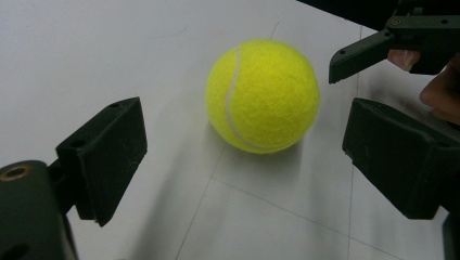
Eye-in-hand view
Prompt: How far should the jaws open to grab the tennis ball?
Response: 60 millimeters.

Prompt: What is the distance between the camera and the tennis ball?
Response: 112 millimeters.

